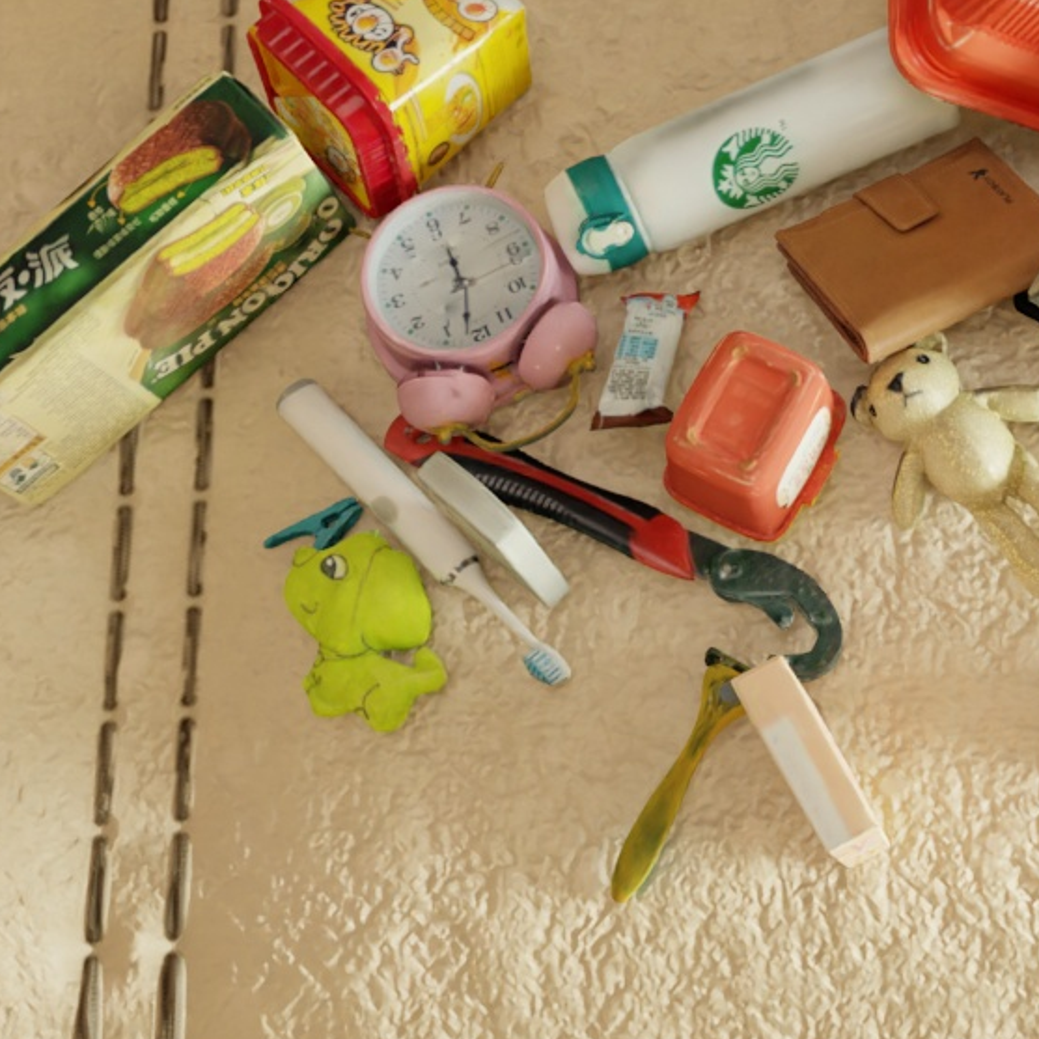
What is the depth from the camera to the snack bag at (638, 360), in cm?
90.4
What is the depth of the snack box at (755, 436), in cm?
87.2
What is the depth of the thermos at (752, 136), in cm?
92.5
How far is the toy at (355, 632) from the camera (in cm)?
88.6
